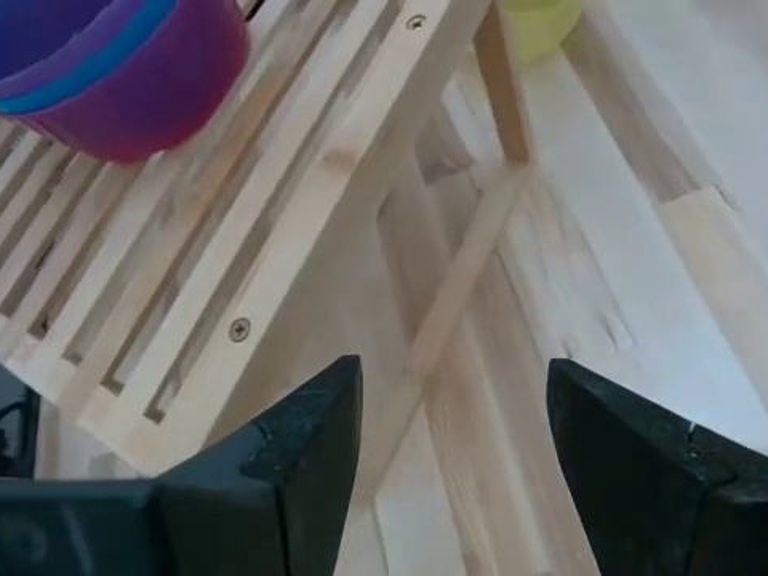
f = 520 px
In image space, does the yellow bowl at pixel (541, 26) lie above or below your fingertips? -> above
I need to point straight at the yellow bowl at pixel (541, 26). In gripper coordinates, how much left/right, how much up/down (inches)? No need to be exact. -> right: 4 in; up: 4 in
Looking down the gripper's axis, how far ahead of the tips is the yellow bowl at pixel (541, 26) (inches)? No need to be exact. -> 15 in
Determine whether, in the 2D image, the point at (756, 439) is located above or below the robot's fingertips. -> below
